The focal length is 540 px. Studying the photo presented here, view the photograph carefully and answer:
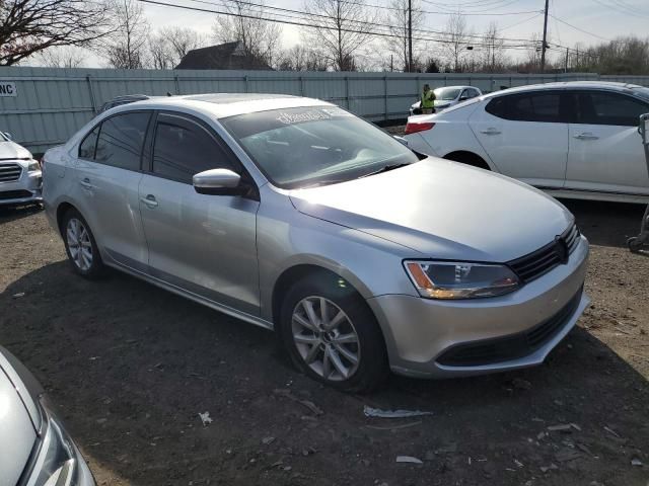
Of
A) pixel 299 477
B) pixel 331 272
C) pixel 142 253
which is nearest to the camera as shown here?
pixel 299 477

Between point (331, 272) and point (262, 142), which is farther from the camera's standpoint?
point (262, 142)

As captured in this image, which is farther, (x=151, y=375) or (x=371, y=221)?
(x=151, y=375)

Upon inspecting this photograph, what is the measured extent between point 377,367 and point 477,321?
590 mm

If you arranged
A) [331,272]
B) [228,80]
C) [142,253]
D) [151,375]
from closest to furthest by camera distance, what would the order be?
1. [331,272]
2. [151,375]
3. [142,253]
4. [228,80]

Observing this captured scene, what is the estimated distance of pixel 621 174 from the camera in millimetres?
5984

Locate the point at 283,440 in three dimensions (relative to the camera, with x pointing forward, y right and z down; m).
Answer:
(2.73, -0.21, 1.01)

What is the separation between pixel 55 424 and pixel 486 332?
191 cm

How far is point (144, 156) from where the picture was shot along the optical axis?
4121 mm

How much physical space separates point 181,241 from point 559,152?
15.4ft

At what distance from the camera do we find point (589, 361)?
3.30m

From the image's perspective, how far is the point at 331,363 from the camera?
121 inches

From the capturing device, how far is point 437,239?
8.92 feet

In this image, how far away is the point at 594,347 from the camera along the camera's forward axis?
3.46 meters

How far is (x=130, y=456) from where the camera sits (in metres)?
2.70

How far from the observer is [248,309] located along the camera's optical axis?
11.3ft

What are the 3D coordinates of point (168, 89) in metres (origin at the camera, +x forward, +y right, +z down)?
(18.73, -5.43, -5.36)

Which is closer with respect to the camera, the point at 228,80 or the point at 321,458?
the point at 321,458

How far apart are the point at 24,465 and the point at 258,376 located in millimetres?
1879

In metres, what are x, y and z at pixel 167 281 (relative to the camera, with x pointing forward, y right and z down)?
(4.03, -1.18, 0.29)

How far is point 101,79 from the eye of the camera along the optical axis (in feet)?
55.7

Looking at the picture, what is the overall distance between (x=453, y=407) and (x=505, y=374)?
460mm

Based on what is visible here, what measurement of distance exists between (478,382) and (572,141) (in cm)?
418
